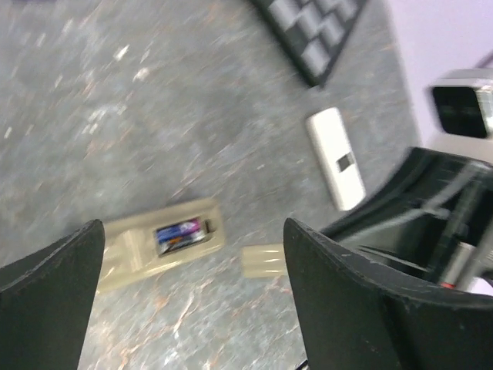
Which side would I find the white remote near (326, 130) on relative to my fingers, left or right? right
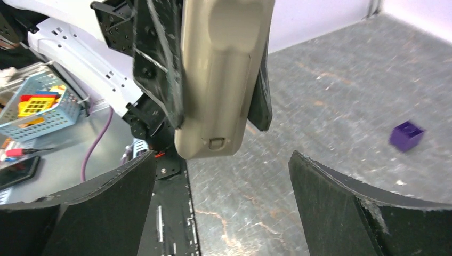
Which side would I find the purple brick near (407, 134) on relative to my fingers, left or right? right
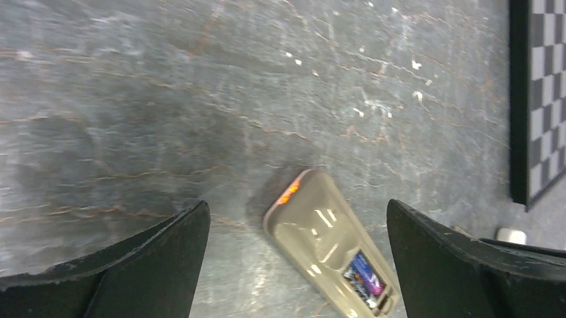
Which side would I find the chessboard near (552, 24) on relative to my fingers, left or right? right
